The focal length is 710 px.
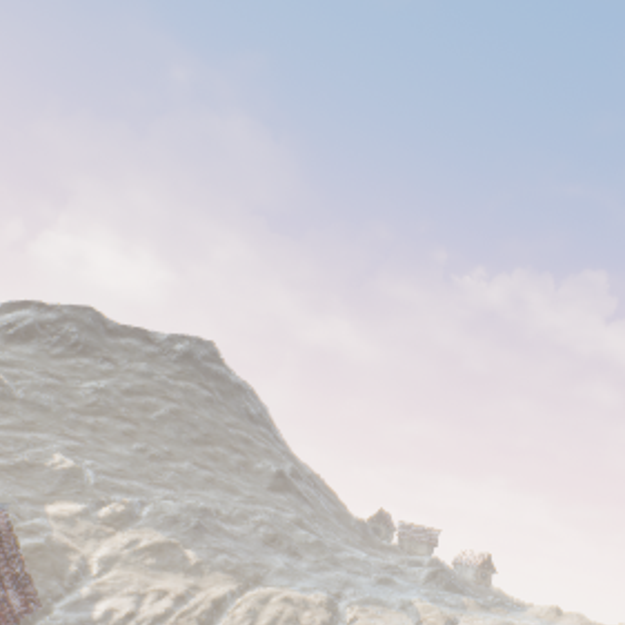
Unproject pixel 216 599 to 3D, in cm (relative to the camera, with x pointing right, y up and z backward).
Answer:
(-713, -2390, -6079)

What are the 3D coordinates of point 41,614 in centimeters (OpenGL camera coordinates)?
(-1821, -2141, -5383)

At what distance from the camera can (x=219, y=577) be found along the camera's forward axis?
67.1 meters

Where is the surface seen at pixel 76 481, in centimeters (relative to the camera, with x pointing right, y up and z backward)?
(-2350, -1797, -7998)

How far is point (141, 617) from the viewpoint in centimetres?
5568

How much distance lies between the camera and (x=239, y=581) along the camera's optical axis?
66.9 metres

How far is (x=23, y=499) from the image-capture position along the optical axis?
71.7m

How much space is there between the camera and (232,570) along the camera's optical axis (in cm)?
6892

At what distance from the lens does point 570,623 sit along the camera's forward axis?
72.9 meters

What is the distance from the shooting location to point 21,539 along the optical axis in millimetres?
62454

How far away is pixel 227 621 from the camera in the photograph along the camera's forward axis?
56929 millimetres

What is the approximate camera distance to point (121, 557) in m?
65.9
